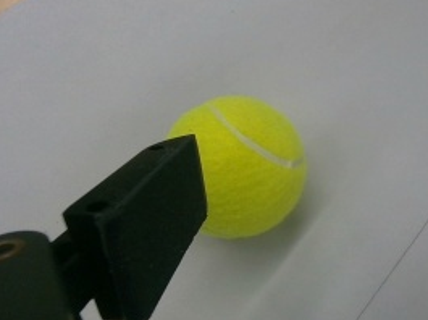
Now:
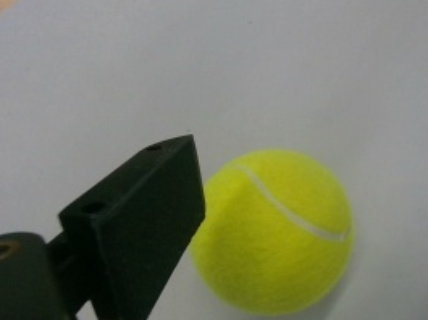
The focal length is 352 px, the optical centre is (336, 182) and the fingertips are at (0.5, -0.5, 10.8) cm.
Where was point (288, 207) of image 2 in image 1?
[246, 135]
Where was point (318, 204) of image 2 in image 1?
[273, 134]
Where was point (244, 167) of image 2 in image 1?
[213, 107]
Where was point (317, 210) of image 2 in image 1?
[271, 140]
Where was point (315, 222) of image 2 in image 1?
[269, 149]
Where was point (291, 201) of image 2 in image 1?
[249, 131]
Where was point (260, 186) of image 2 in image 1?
[224, 119]
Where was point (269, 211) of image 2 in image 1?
[232, 140]
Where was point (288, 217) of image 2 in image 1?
[247, 145]
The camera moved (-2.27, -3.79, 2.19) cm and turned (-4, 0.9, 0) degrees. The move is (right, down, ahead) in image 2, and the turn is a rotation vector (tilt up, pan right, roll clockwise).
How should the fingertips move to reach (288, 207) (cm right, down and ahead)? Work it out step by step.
In image 1: (246, 135)
Lens distortion: small
Without the rotation = (246, 135) rotated by (4, -0.9, 0) degrees = (239, 109)
Shift in y = 109 - 207 = -98 px
Pixels from centre = 109 - 182 = -73 px
Depth = (focal length * move down - pixels from centre * move ahead) / shift = (352 * (-3.79) - (-73) * 2.19) / (-98) = (-1334.08 - (-159.87)) / (-98) = -1174.21 / (-98) = 12.0 cm
Right of the camera = (x - centre x) * depth / focal length = (288 - 336) * 12.0 / 352 = -1.6 cm
Down from the camera = (y - centre y) * depth / focal length = (207 - 182) * 12.0 / 352 = 0.9 cm
From the fingertips = (right, down, depth) - fingertips = (-1.6, 0.9, 12.0) - (0.5, -0.5, 10.8) = (-2.1, 1.4, 1.2) cm
Is that point where the fingertips would close? maybe
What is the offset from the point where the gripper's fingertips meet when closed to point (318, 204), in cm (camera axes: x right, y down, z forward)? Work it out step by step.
In image 1: (273, 134)
Lens distortion: small
Without the rotation = (273, 134) rotated by (4, -0.9, 0) degrees = (266, 109)
Shift in y = 109 - 204 = -95 px
Pixels from centre = 109 - 182 = -73 px
Depth = (focal length * move down - pixels from centre * move ahead) / shift = (352 * (-3.79) - (-73) * 2.19) / (-95) = (-1334.08 - (-159.87)) / (-95) = -1174.21 / (-95) = 12.4 cm
Right of the camera = (x - centre x) * depth / focal length = (318 - 336) * 12.4 / 352 = -0.6 cm
Down from the camera = (y - centre y) * depth / focal length = (204 - 182) * 12.4 / 352 = 0.8 cm
From the fingertips = (right, down, depth) - fingertips = (-0.6, 0.8, 12.4) - (0.5, -0.5, 10.8) = (-1.1, 1.3, 1.6) cm
Is that point where the fingertips would close? maybe
